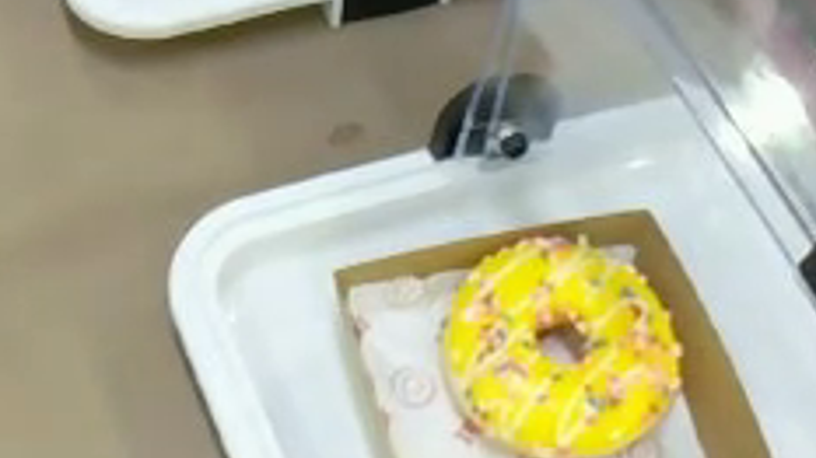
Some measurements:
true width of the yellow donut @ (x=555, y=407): 3.6 inches.
